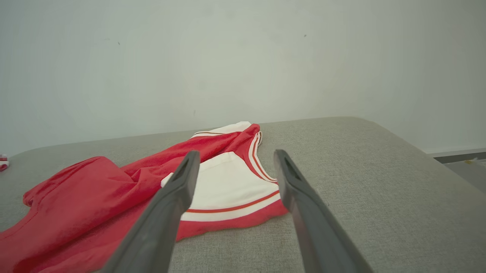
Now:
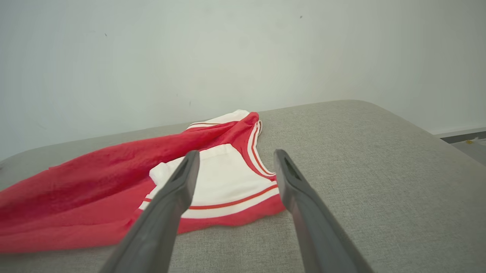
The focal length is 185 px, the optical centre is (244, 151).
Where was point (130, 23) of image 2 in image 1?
[143, 34]
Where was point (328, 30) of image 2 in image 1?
[331, 50]
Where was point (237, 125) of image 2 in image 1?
[239, 135]
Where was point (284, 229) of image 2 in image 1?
[280, 239]
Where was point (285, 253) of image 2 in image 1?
[279, 261]
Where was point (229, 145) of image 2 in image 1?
[232, 152]
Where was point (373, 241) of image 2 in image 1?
[362, 254]
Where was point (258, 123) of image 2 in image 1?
[258, 133]
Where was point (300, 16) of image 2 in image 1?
[305, 35]
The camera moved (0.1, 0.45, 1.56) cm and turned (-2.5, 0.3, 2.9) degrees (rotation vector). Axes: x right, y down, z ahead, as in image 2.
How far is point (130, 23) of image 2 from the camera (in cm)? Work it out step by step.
Match in image 1: (143, 34)
Lens distortion: small
Corrected for the turn = (143, 34) rotated by (2.5, -0.3, -2.9) degrees = (133, 28)
Shift in y = 28 - 23 = 5 px, too small to triangulate
Depth: about 51.2 cm
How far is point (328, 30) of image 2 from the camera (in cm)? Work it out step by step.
Match in image 1: (331, 50)
Lens distortion: small
Corrected for the turn = (331, 50) rotated by (2.5, -0.3, -2.9) degrees = (327, 35)
Shift in y = 35 - 30 = 5 px, too small to triangulate
Depth: about 53.5 cm
